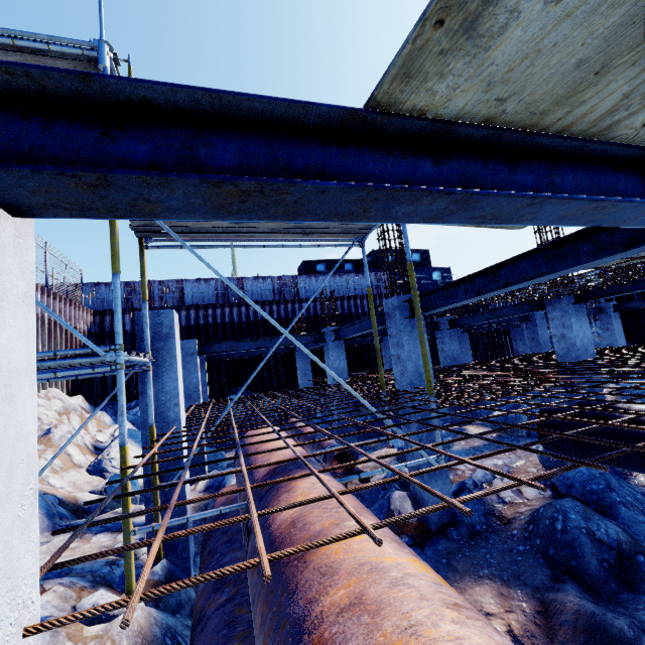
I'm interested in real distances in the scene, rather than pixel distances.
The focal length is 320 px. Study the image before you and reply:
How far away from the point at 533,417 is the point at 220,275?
11.6 metres

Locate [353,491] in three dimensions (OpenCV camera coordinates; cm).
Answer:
(19, 103, 197)

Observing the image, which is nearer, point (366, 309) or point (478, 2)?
point (478, 2)

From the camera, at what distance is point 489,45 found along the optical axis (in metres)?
1.19

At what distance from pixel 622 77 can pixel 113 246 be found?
14.7 feet

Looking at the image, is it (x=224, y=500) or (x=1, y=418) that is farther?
(x=224, y=500)

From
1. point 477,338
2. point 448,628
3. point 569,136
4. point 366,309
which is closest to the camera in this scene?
point 448,628

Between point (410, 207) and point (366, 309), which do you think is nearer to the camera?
point (410, 207)

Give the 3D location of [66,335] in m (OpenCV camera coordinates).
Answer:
(-11.74, 0.58, 14.77)

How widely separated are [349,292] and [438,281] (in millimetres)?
7174

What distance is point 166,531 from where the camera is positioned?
16.7ft

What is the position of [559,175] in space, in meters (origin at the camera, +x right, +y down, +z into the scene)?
(1.44, -0.89, 1.96)

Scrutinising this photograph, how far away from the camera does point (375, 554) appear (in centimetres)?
198

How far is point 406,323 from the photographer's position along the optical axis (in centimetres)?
692

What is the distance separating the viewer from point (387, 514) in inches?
276

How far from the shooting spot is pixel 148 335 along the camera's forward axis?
5.13 m

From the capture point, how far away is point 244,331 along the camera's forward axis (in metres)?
20.3

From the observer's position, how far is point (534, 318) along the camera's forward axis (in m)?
14.7

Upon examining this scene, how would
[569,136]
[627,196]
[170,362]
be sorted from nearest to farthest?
[569,136], [627,196], [170,362]

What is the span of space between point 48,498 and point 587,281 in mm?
12254

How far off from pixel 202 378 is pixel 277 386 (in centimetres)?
645

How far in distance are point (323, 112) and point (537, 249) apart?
375 centimetres

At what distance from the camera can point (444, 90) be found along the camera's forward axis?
1375mm
